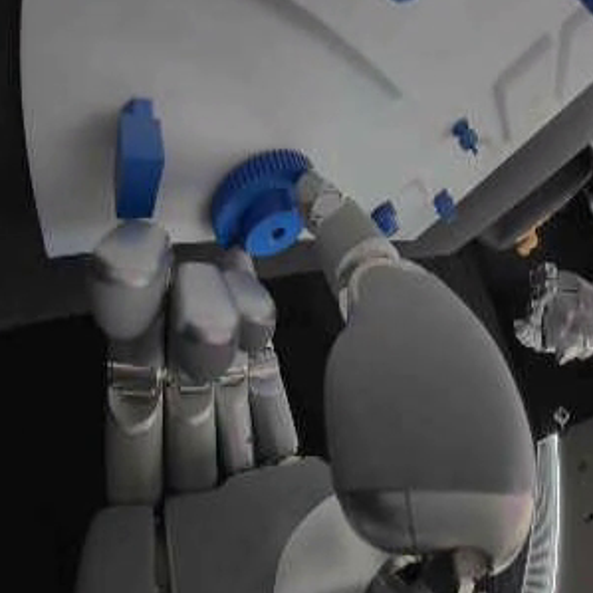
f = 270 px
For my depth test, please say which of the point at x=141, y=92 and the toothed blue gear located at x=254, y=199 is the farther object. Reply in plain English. When the point at x=141, y=92 and the toothed blue gear located at x=254, y=199 are compared by camera distance, the farther is the toothed blue gear located at x=254, y=199.
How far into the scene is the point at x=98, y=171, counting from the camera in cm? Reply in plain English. From the viewpoint of this photo, the point at x=98, y=171 is 8.0 centimetres away.
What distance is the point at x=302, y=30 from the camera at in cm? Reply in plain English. The point at x=302, y=30 appears at a camera distance of 7.3 centimetres.
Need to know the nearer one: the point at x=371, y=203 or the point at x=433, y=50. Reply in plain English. Out of the point at x=371, y=203 and the point at x=433, y=50, closest to the camera is the point at x=433, y=50.
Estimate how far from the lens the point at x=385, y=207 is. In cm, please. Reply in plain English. Relative to the camera, the point at x=385, y=207 sits at a depth of 21.0 centimetres.
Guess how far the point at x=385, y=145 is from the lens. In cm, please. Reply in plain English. Relative to the camera, the point at x=385, y=145 sits at a depth of 14.8 centimetres.
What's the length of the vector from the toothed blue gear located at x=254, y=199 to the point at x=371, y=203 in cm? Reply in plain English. In the real scene, the toothed blue gear located at x=254, y=199 and the point at x=371, y=203 are separated by 11.9 centimetres, point to point.
